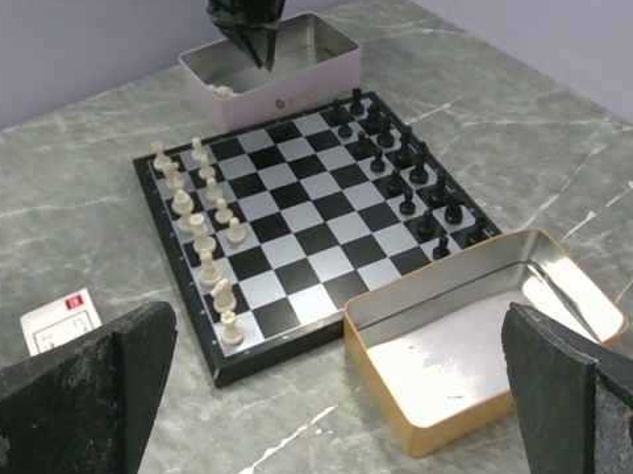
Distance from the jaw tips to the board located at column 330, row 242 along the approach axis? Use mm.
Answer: 252 mm.
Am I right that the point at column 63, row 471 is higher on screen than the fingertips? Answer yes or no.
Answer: No.
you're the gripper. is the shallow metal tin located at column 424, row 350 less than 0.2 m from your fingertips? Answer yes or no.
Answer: No.
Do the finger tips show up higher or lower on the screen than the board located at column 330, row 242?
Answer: Lower.
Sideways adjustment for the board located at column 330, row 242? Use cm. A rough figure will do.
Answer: Left by 2 cm.
